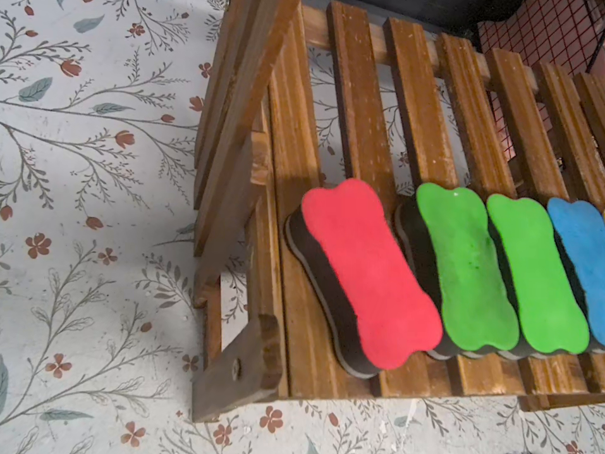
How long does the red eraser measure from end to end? 66 millimetres
